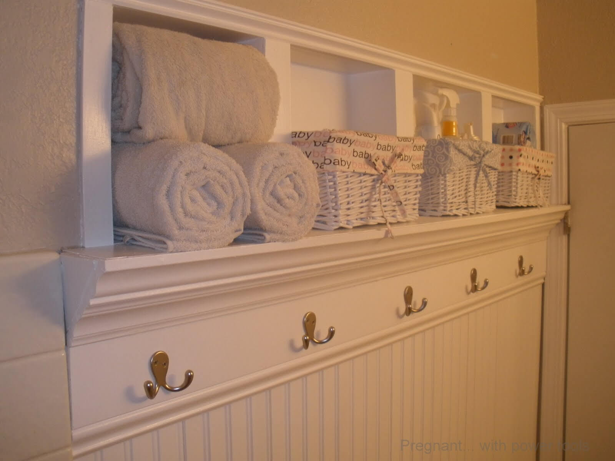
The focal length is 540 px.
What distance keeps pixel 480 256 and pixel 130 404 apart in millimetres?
940

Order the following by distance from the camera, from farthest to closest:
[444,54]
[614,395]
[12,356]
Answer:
[614,395] → [444,54] → [12,356]

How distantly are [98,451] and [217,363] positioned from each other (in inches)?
6.8

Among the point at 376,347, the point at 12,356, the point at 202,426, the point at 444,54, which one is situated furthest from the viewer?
the point at 444,54

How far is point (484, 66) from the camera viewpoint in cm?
150

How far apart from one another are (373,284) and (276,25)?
46 centimetres

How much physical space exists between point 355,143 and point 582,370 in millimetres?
1430

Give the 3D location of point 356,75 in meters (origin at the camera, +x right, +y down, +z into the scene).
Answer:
(0.10, -0.33, 1.14)

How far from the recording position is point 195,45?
2.21 feet

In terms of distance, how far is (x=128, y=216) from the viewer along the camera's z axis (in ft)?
2.08

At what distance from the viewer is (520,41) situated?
1702 millimetres

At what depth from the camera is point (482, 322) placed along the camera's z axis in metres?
1.38

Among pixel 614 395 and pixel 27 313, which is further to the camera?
pixel 614 395

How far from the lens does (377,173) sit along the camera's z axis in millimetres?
901

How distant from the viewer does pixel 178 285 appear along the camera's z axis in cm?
60

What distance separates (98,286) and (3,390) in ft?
0.49

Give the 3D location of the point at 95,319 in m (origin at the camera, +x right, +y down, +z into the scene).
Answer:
(-0.23, 0.10, 0.58)

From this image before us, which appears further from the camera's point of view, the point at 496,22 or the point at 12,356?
the point at 496,22

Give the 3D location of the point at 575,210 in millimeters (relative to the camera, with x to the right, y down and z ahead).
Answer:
(901, -68, 1802)

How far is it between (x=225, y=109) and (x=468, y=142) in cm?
65

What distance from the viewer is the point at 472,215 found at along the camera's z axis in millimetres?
1165

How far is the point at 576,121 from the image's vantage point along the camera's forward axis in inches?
68.4
